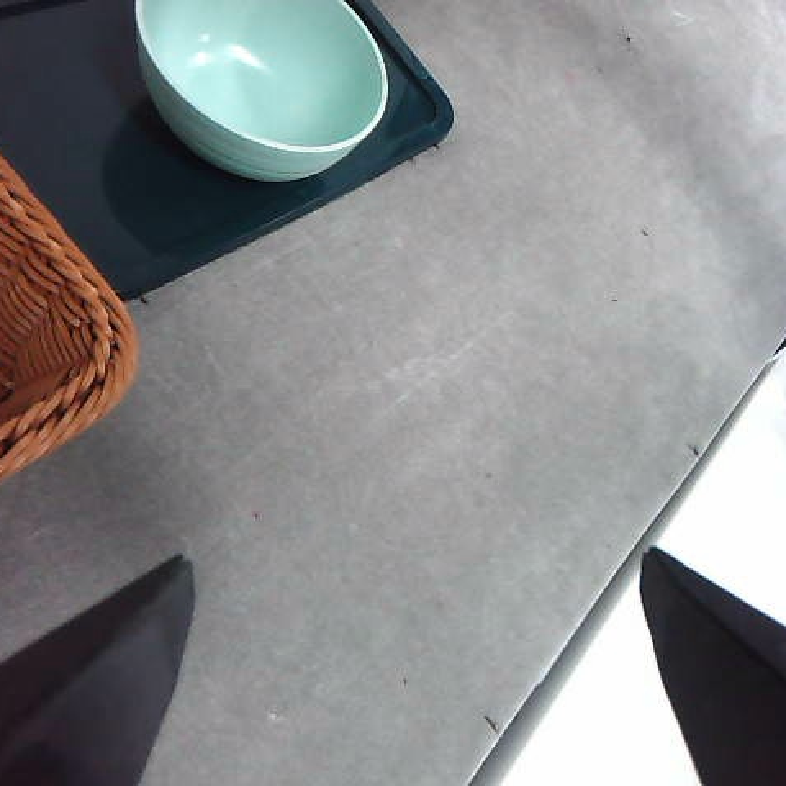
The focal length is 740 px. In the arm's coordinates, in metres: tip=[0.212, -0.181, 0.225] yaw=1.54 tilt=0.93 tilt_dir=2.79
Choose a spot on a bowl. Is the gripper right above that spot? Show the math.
Bowl: at (271, 89)
Going straight down, the gripper lands at: (218, 709)
Error right in the image ≈ -0.016 m, ignoring height (the point only appears right of the landing spot because of the viewpoint)
Error up in the image ≈ 0.315 m
Image right, in the arm's axes = (cos(yaw), sin(yaw)) = (cos(1.54), sin(1.54)) = (0.031, 1.000)
Image up, in the arm's axes = (-sin(yaw), cos(yaw)) = (-1.000, 0.031)
Move = error right · image right + error up · image up = -0.016 · (0.031, 1.000) + 0.315 · (-1.000, 0.031) = (-0.315, -0.006) m
New position = tip + move = (0.212, -0.181) + (-0.315, -0.006) = (-0.103, -0.187) m
Length of the move = √((-0.315)² + (-0.006)²) = 0.315 m
Lined up (within 0.02 m)? 0.315 ≥ 0.02, so no
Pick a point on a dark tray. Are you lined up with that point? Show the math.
Dark tray: at (41, 69)
Going straight down, the gripper lands at: (218, 709)
Error right in the image ≈ -0.123 m
Error up in the image ≈ 0.275 m
Image right, in the arm's axes = (cos(yaw), sin(yaw)) = (cos(1.54), sin(1.54)) = (0.031, 1.000)
Image up, in the arm's axes = (-sin(yaw), cos(yaw)) = (-1.000, 0.031)
Move = error right · image right + error up · image up = -0.123 · (0.031, 1.000) + 0.275 · (-1.000, 0.031) = (-0.279, -0.114) m
New position = tip + move = (0.212, -0.181) + (-0.279, -0.114) = (-0.067, -0.295) m
Length of the move = √((-0.279)² + (-0.114)²) = 0.301 m
Lined up (within 0.02 m)? 0.301 ≥ 0.02, so no
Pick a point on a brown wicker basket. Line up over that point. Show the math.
Brown wicker basket: at (12, 347)
Going straight down, the gripper lands at: (218, 709)
Error right in the image ≈ -0.099 m
Error up in the image ≈ 0.121 m
Image right, in the arm's axes = (cos(yaw), sin(yaw)) = (cos(1.54), sin(1.54)) = (0.031, 1.000)
Image up, in the arm's axes = (-sin(yaw), cos(yaw)) = (-1.000, 0.031)
Move = error right · image right + error up · image up = -0.099 · (0.031, 1.000) + 0.121 · (-1.000, 0.031) = (-0.124, -0.095) m
New position = tip + move = (0.212, -0.181) + (-0.124, -0.095) = (0.088, -0.276) m
Length of the move = √((-0.124)² + (-0.095)²) = 0.156 m
Already lined up (within 0.02 m)? 0.156 ≥ 0.02, so no
